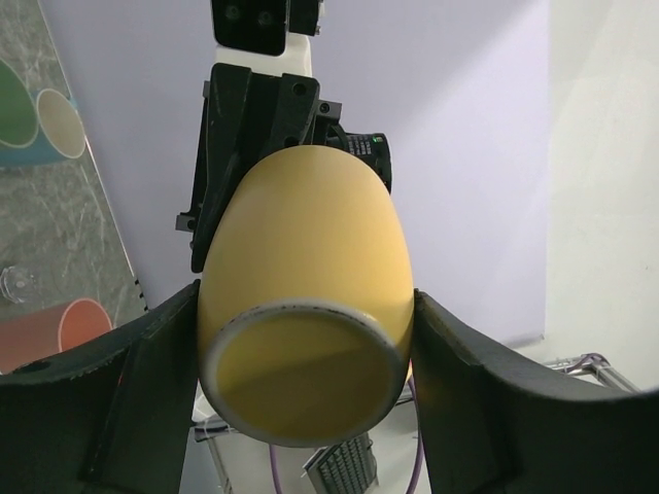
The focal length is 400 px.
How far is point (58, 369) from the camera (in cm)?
7.3
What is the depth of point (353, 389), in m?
0.112
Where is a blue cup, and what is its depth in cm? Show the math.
Position in the image: (60, 141)
Endpoints: (35, 93), (44, 163)
Size in pixels = sqrt((44 - 35)^2 + (163 - 93)^2) = 71 px
Physical size ≈ 8.1 cm
Depth = focal length * physical size / size in pixels = 400 * 8.1 / 71 = 45.6 cm
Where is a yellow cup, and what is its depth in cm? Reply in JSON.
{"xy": [307, 290], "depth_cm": 10.0}
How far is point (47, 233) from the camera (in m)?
0.565
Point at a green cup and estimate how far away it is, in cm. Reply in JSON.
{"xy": [19, 124], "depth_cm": 39.6}
